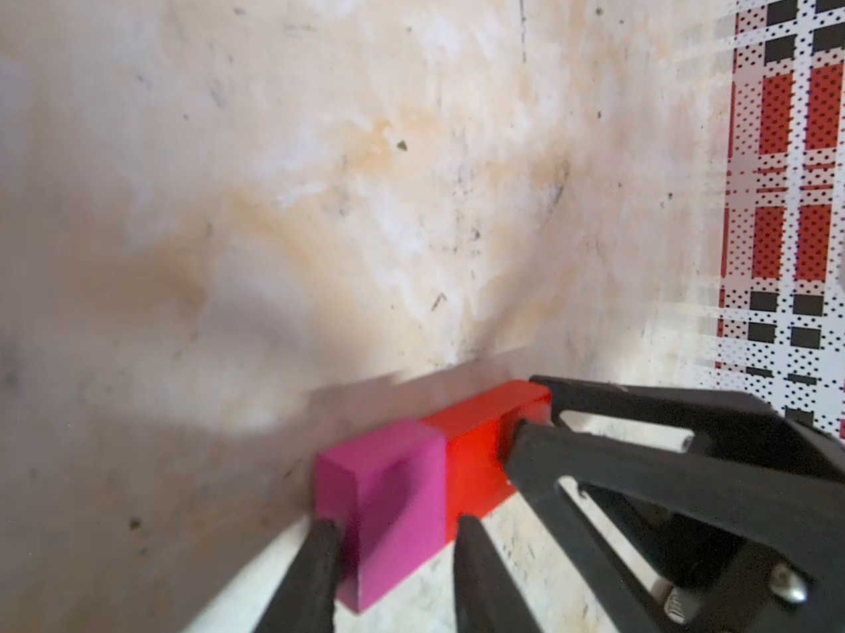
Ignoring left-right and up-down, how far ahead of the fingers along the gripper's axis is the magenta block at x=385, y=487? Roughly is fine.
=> Only counting the approach direction, the magenta block at x=385, y=487 is forward of the fingertip plane by 1 centimetre.
